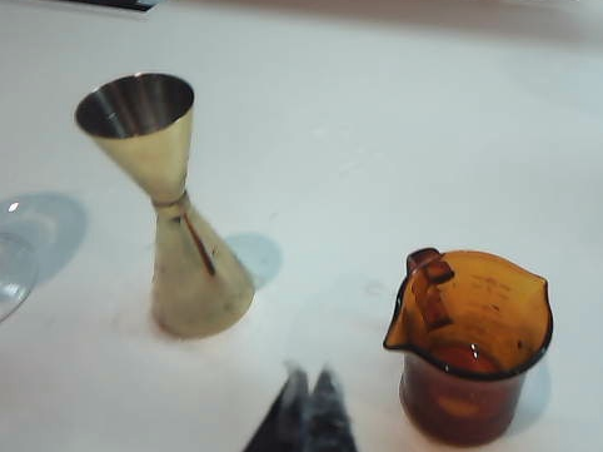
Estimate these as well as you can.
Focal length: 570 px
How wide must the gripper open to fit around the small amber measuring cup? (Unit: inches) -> approximately 2.0 inches
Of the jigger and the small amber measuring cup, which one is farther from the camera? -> the small amber measuring cup
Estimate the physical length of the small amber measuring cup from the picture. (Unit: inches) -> approximately 3.1 inches
